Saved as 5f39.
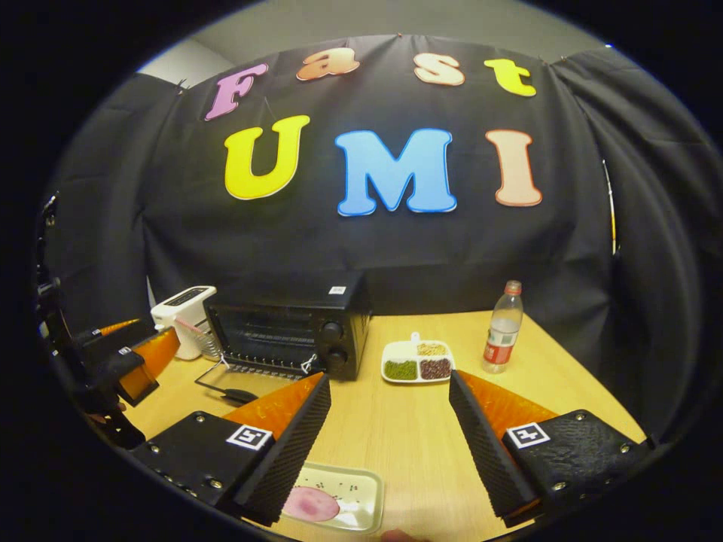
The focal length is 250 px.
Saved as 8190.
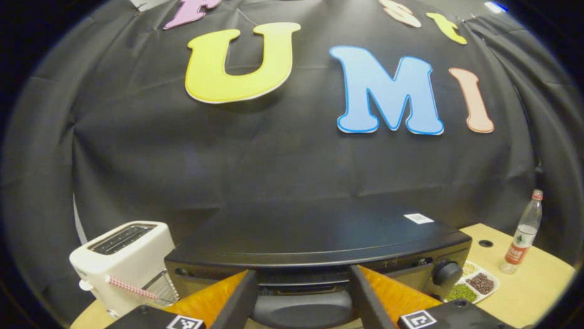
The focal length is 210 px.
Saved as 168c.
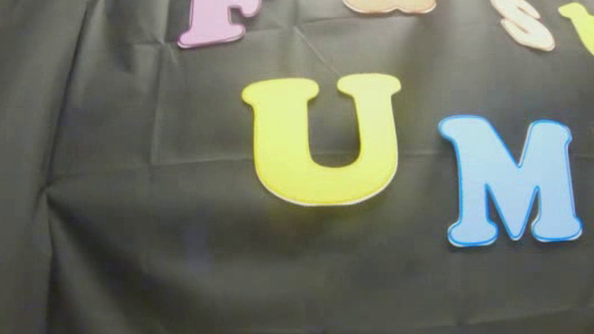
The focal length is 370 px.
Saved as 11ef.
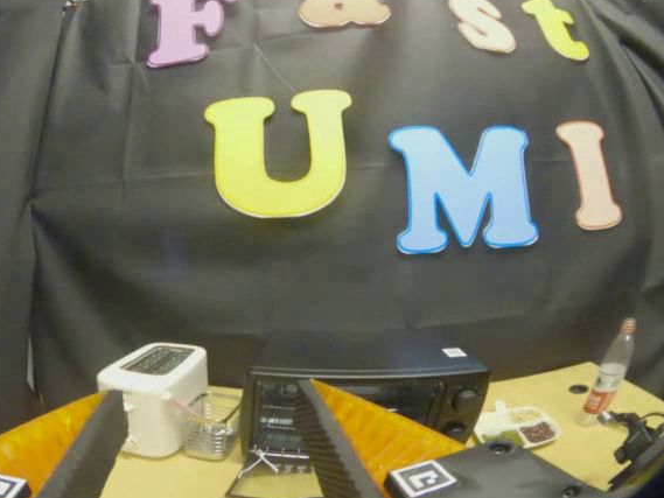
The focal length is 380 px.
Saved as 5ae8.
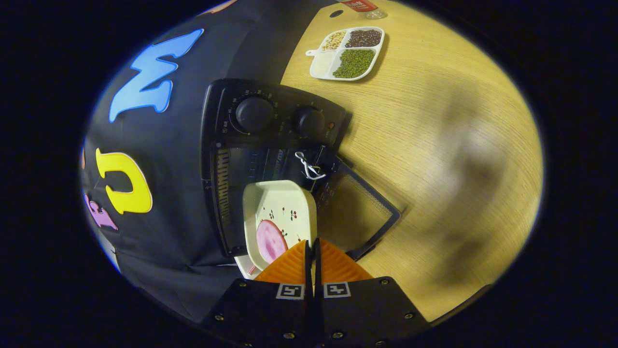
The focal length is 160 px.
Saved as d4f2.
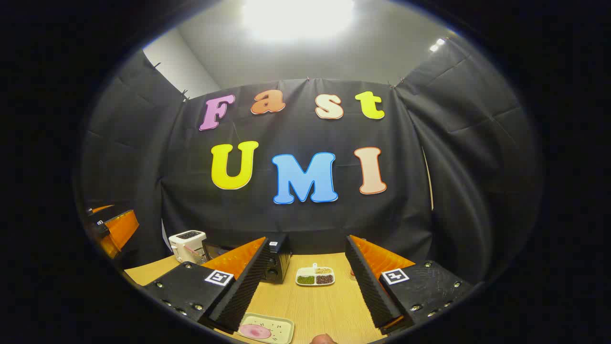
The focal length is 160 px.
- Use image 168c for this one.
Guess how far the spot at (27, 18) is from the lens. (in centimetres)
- Estimated at 74.0 centimeters.
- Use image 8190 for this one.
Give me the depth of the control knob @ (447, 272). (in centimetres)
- It's about 14.0 centimeters away.
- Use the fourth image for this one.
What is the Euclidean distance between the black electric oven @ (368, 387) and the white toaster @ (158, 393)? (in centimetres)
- Roughly 30.2 centimeters.
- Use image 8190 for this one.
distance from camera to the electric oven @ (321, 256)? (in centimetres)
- It's about 16.7 centimeters away.
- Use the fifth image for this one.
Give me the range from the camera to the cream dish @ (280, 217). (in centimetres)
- Roughly 18.5 centimeters.
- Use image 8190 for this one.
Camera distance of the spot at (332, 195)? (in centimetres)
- Looks like 49.2 centimeters.
